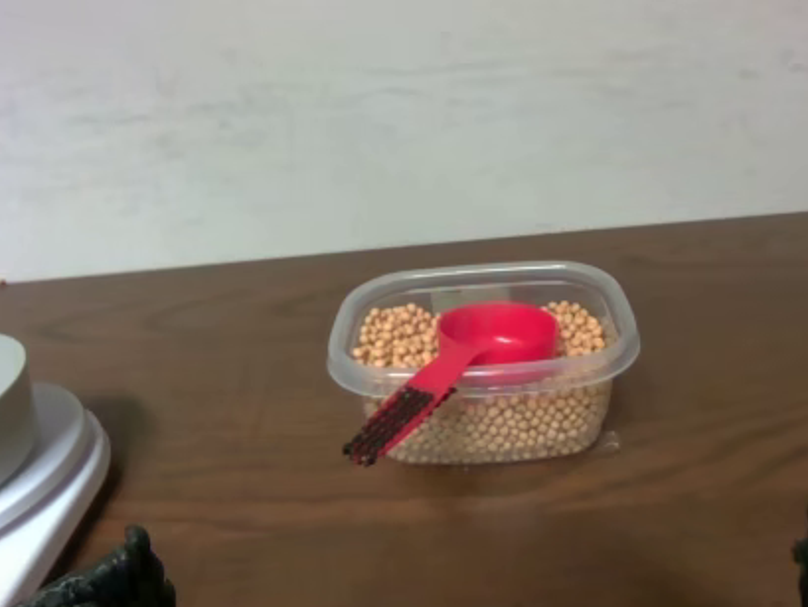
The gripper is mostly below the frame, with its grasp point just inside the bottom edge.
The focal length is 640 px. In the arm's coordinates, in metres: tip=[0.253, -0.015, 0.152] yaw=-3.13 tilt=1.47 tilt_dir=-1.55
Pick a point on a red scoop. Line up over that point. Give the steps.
Red scoop: at (500, 333)
Spot straight below the gripper: below the picture
Offset right in the picture ≈ 0.010 m
Offset up in the picture ≈ 0.239 m
Picture right, in the arm's axes = (cos(yaw), sin(yaw)) = (cos(-3.13), sin(-3.13)) = (-1.000, -0.012)
Picture up, in the arm's axes = (-sin(yaw), cos(yaw)) = (0.012, -1.000)
Move = offset right × picture right + offset up × picture up = 0.010 × (-1.000, -0.012) + 0.239 × (0.012, -1.000) = (-0.007, -0.239) m
New position = tip + move = (0.253, -0.015) + (-0.007, -0.239) = (0.246, -0.254) m
Distance to move = √((-0.007)² + (-0.239)²) = 0.239 m
Already lined up (within 0.02 m)? 0.239 ≥ 0.02, so no
